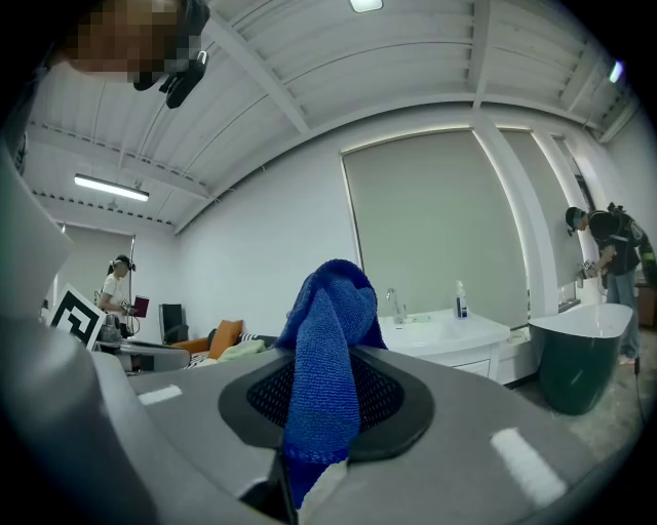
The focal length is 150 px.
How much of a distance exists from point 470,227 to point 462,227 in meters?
0.077

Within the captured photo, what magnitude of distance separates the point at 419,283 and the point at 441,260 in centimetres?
26.5

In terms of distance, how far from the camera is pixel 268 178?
1.740 metres

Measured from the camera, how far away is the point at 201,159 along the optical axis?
4.856 feet

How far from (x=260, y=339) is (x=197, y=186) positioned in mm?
2454

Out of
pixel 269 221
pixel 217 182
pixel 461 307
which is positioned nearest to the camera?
pixel 461 307

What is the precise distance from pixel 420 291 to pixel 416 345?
2.320ft

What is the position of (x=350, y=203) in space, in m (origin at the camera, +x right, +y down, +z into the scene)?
(0.203, -0.582, 1.384)

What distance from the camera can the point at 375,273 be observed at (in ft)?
4.286

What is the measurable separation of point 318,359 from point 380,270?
1299 millimetres

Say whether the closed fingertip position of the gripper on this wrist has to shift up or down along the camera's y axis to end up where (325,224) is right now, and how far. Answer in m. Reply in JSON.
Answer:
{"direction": "up", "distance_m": 0.430}

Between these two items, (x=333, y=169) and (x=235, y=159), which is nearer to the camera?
(x=333, y=169)

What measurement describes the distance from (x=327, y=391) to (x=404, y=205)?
1487 mm

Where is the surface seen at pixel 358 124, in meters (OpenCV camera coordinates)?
(0.331, -1.570, 1.352)

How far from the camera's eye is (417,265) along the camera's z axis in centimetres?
117.5

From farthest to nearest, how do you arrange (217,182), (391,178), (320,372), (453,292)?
(217,182) → (391,178) → (453,292) → (320,372)

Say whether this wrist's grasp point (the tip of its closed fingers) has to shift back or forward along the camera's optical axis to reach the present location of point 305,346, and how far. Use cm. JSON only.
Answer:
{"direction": "back", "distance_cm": 3.1}

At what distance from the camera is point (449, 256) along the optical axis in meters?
1.077

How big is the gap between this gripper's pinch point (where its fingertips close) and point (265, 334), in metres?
1.695

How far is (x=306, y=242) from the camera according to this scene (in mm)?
1428

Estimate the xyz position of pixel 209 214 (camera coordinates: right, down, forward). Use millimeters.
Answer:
(-2088, -894, 2258)

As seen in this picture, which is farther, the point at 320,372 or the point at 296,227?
the point at 296,227

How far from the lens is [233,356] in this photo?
105.2 cm

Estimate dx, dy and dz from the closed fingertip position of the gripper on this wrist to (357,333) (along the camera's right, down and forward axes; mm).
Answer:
(26, -8, -10)

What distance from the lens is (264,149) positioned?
1.582 m

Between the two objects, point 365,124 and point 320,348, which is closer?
point 320,348

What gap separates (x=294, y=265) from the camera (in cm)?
145.1
